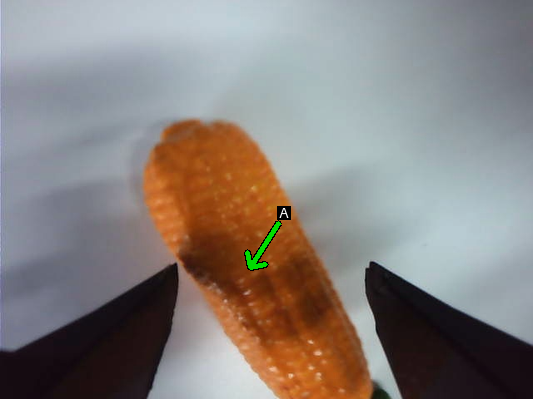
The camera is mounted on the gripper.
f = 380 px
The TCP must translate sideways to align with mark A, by 0.3 in to the left.
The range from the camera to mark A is 5.2 in.
